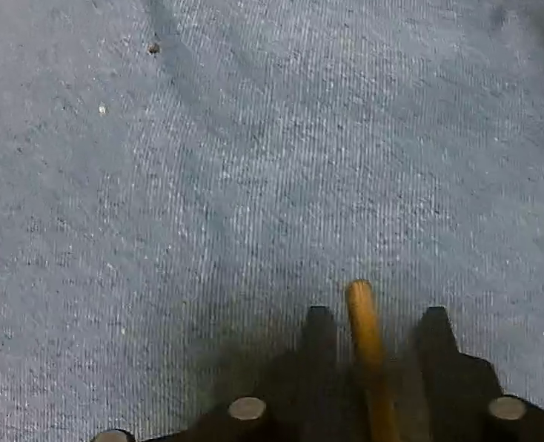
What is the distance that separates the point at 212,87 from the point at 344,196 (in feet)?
0.187

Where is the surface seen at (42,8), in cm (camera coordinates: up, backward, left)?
(8.3, -15.7, 10.0)

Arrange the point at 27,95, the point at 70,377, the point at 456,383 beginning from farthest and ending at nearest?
the point at 27,95 → the point at 70,377 → the point at 456,383

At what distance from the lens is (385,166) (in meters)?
0.141

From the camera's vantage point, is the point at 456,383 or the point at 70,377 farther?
the point at 70,377

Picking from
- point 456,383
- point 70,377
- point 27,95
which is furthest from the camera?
point 27,95

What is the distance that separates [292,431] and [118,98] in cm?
11.9

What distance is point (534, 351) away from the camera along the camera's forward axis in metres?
0.127

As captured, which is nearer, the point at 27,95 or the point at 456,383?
the point at 456,383

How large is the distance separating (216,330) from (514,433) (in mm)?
87

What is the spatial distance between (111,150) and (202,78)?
0.039 meters

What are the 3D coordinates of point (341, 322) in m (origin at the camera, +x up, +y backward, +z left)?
(-0.030, -0.131, -0.020)

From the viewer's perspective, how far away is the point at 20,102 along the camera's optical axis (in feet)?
0.484

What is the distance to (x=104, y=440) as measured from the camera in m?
0.078

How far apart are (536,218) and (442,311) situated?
57 mm

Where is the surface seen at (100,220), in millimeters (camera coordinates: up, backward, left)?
(0, -138, 55)

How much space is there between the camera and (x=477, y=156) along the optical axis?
14.1cm

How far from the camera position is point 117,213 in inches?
5.45

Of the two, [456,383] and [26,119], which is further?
[26,119]

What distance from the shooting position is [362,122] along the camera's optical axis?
0.144m

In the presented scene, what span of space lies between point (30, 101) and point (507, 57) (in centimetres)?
18.1

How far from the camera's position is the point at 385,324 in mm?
130

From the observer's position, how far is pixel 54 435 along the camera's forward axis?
4.83 inches
